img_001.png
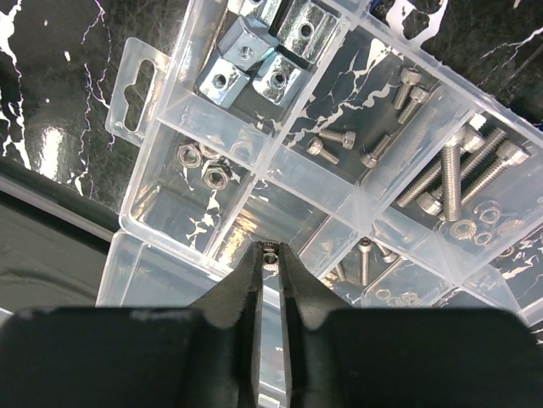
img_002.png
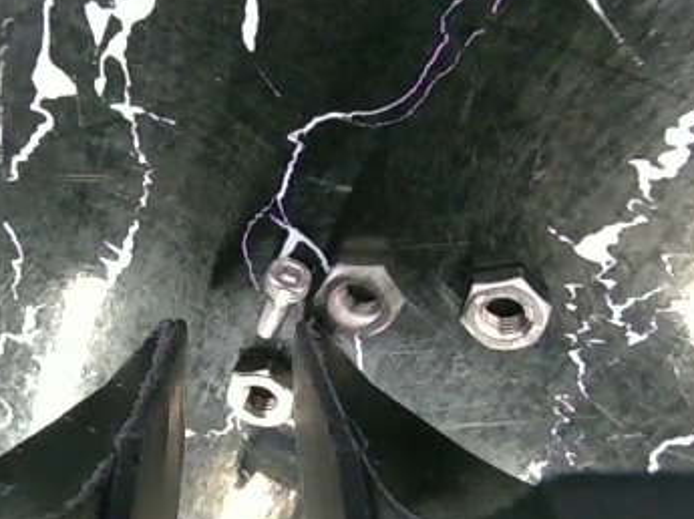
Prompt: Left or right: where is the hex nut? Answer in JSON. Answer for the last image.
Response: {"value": "right"}

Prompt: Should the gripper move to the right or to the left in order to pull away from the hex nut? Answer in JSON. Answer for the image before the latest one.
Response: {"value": "right"}

